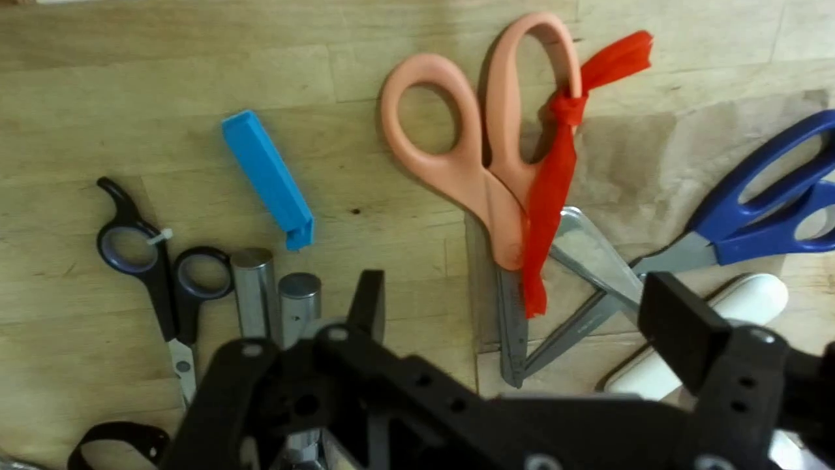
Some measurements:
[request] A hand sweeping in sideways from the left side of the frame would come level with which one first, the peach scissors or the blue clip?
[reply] the blue clip
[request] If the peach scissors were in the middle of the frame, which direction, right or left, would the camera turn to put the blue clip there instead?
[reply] left
